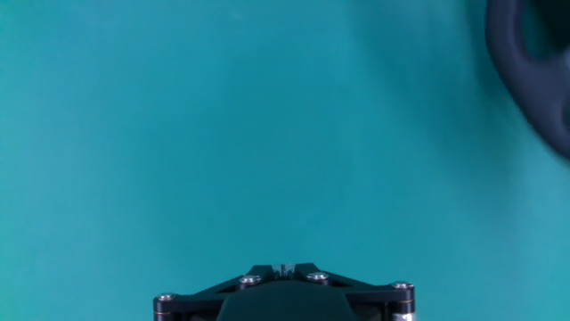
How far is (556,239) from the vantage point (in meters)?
0.478

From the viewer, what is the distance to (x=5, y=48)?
47.3 cm

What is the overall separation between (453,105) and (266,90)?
220 millimetres

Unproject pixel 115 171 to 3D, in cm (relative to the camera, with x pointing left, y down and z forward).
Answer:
(20.5, 0.6, 47.7)

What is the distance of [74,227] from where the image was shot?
0.479 meters

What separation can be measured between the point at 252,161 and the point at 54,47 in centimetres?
26.7

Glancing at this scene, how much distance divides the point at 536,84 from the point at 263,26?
0.291m

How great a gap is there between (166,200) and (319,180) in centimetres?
18.2

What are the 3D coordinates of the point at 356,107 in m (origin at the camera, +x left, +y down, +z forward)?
(-0.080, -0.069, 0.474)

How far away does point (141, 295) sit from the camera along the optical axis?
481 mm

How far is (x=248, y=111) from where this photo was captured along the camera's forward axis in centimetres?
47.5

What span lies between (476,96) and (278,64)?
0.769 ft

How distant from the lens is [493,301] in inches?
18.92

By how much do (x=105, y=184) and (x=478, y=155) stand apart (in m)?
0.441

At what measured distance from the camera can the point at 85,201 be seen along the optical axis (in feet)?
1.569

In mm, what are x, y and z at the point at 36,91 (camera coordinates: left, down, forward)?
(296, -88, 475)

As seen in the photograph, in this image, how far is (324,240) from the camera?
479mm

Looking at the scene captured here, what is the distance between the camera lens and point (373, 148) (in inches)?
18.72
